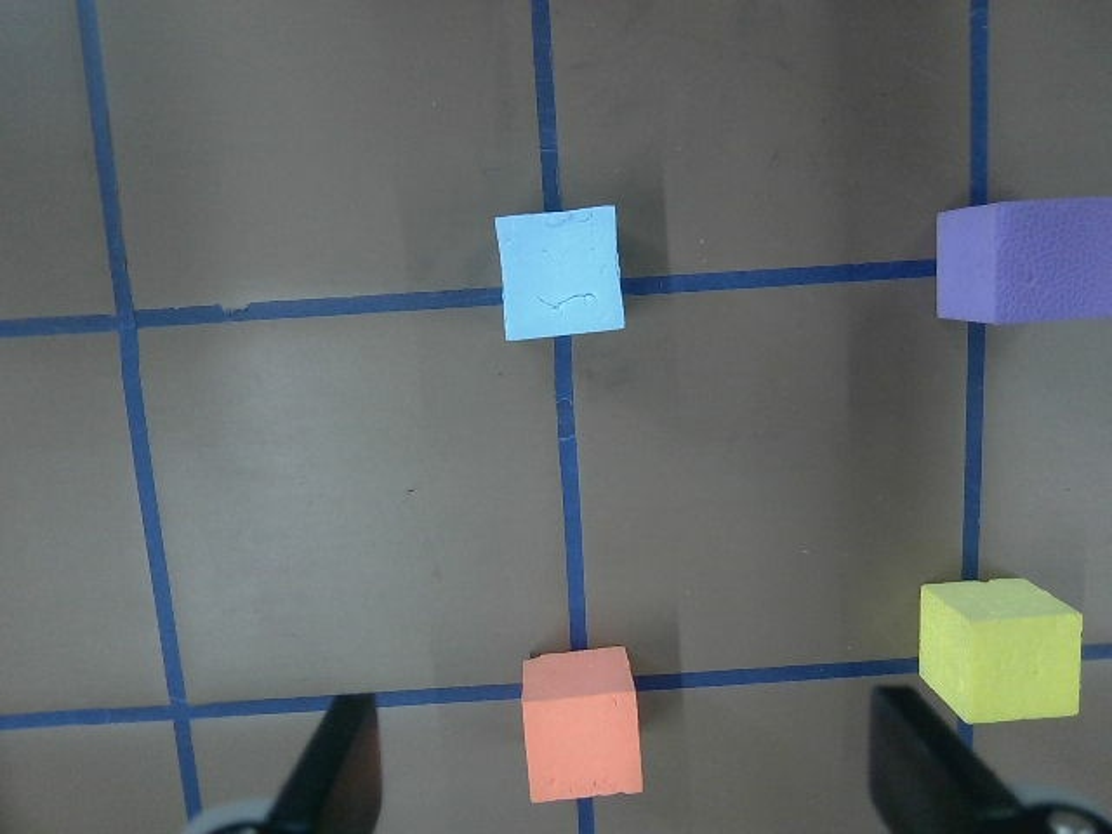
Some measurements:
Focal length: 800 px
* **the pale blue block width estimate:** 2 inches
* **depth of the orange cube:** 17 inches
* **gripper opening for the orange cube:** 2 inches
